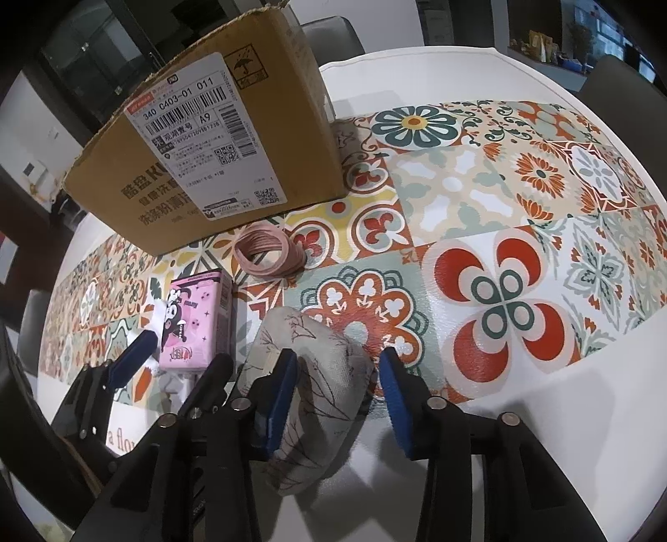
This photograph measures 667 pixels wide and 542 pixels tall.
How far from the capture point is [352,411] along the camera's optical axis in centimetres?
10.9

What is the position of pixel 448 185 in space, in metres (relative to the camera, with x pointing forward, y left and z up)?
(0.170, -0.083, 0.076)

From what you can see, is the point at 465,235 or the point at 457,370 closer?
the point at 457,370

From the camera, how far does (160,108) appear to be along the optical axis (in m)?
0.094

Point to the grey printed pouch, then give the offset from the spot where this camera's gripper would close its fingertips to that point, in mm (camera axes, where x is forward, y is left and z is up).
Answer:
[316,375], offset (-18, 11, -4)

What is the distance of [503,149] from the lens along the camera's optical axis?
171 mm

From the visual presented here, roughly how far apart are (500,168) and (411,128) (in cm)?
9.6

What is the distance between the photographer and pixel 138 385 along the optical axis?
177mm

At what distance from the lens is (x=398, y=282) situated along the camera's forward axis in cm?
15.0

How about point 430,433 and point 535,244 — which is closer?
point 430,433

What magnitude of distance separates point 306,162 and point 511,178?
6.29 inches

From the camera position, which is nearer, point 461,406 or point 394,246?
point 461,406

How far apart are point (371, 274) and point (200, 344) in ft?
0.379

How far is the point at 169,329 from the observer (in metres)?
0.149

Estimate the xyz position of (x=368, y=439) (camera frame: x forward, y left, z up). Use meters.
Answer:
(0.118, -0.016, -0.080)

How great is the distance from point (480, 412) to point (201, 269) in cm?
23.3

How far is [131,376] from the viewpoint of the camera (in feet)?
0.434

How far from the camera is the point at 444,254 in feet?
0.489

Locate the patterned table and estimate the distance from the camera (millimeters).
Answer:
(521, 200), 148 millimeters
